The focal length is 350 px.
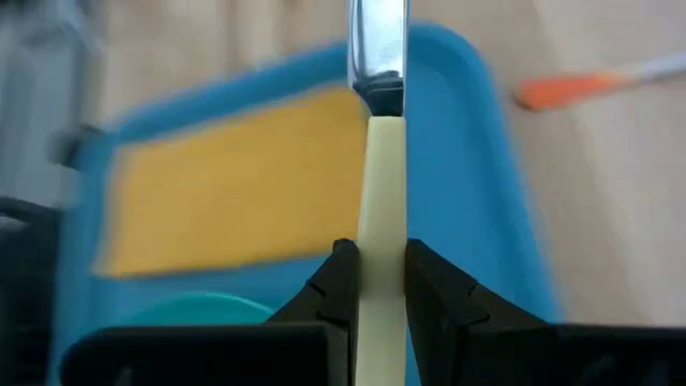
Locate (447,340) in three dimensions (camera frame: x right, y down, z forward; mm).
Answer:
(20, 28, 65)

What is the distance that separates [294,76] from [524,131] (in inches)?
6.60

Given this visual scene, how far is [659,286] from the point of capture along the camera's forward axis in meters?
0.18

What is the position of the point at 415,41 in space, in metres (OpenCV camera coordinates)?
(0.049, -0.107, 0.239)

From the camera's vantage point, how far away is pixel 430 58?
0.787 ft

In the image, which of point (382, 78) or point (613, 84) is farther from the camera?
point (613, 84)

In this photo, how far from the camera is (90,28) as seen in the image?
0.38m

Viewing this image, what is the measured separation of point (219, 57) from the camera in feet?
1.01

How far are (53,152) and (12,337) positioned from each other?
0.17 meters

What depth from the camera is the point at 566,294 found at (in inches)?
7.54

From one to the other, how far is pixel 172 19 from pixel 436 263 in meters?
0.37

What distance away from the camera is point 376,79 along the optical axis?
10.6cm

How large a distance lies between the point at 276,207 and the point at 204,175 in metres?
0.07

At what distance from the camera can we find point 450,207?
0.719 ft

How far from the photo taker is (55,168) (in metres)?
0.34

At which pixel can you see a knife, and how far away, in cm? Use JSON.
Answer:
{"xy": [377, 161], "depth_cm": 10.6}

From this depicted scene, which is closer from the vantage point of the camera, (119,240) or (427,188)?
(427,188)
